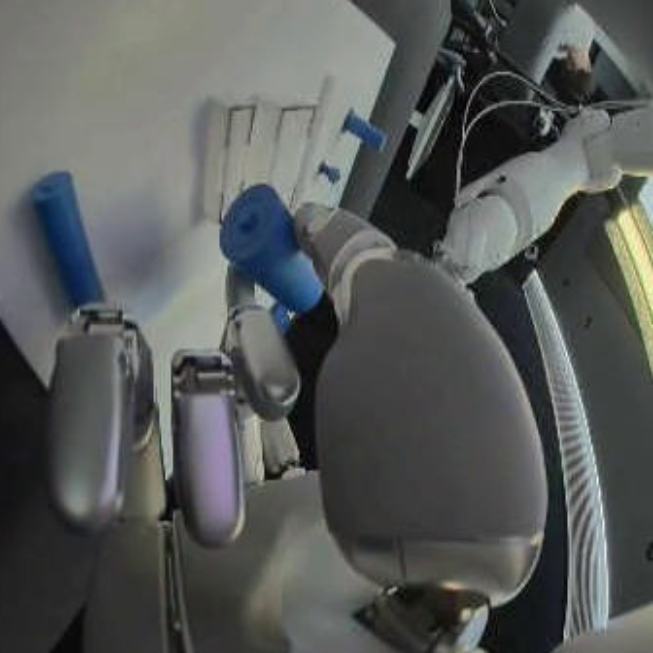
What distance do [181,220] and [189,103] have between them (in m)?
0.05

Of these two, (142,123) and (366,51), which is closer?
(142,123)

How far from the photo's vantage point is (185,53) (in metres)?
0.07

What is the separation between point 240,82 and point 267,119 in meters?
0.02

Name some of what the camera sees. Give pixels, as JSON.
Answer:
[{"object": "blue peg", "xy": [65, 238]}]

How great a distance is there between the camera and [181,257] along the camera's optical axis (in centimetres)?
13.2

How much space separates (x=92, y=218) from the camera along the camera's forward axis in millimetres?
71

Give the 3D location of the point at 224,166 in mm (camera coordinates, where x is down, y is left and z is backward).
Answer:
(-64, 50, -114)

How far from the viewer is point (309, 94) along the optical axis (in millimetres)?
159

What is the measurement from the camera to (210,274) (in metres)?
0.17

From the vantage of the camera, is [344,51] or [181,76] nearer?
[181,76]

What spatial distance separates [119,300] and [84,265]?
3.9 centimetres

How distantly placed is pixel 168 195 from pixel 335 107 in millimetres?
163

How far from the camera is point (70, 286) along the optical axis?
0.07 metres

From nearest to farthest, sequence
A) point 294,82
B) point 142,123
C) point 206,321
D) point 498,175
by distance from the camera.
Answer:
point 142,123 < point 294,82 < point 206,321 < point 498,175

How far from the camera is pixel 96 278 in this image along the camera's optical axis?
7.6 cm

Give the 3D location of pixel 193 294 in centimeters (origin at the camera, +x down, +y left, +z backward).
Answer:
(-1.7, 8.8, -15.8)

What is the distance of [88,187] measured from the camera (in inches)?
2.52
